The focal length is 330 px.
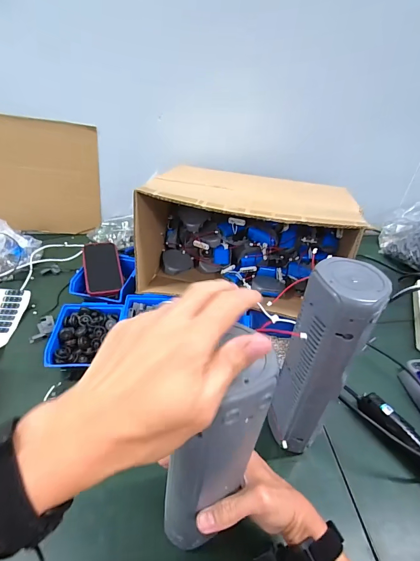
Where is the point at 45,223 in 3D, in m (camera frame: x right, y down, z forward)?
(-0.529, -0.182, 1.055)

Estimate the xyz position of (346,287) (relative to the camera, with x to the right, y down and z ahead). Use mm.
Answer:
(142, 8, 341)

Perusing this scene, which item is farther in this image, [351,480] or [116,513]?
[351,480]

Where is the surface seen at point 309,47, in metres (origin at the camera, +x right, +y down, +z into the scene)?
(0.357, -0.834, 1.175)

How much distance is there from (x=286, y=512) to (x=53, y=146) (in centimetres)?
102.6

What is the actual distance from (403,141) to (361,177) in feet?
0.551

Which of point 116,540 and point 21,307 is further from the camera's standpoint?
point 21,307

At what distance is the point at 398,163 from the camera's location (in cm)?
101.8

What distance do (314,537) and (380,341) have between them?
56.3cm

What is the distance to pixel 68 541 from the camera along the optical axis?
15.64 inches

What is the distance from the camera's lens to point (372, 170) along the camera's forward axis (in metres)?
1.099

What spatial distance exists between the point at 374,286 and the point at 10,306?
70.2cm

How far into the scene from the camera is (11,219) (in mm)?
1019

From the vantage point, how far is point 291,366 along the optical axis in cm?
43.9

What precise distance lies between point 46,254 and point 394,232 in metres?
1.037

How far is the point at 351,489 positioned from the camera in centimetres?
47.9

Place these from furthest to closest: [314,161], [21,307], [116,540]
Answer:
1. [314,161]
2. [21,307]
3. [116,540]

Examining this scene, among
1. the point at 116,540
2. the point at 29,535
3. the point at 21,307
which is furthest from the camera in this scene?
the point at 21,307

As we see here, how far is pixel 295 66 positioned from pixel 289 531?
137.4 cm

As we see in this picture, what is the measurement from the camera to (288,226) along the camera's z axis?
74.2cm

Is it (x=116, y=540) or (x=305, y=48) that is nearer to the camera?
(x=116, y=540)

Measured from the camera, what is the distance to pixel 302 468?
50.6cm

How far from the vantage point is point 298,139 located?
50.72 inches
